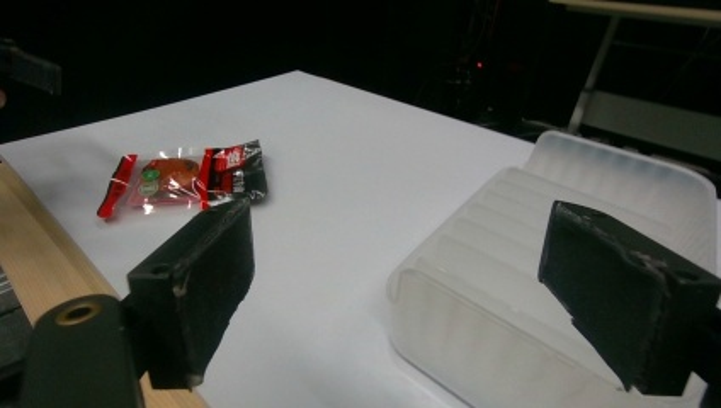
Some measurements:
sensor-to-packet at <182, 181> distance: 0.376 m.
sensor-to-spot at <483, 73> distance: 2.034 m.
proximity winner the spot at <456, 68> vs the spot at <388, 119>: The spot at <388, 119>.
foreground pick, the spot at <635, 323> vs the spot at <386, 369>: The spot at <635, 323>.
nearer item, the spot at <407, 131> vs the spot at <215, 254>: The spot at <215, 254>.
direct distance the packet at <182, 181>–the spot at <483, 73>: 2.000 m.
